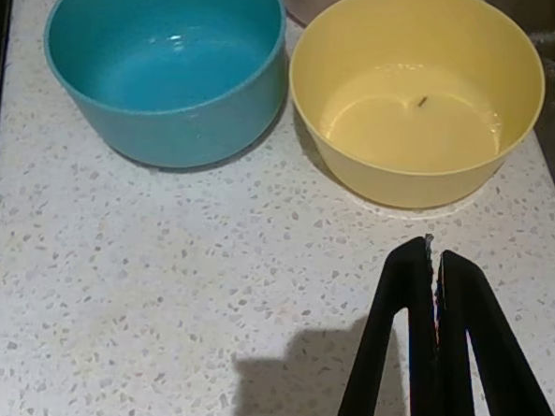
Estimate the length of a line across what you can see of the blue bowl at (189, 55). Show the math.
Physical size ≈ 11.1 cm
Edges: (47, 60), (284, 53)
Size in pixels = √((284 − 47)² + (60 − 53)²) = 237 px
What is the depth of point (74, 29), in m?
0.304
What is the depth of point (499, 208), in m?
0.318
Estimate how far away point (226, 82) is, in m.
0.336
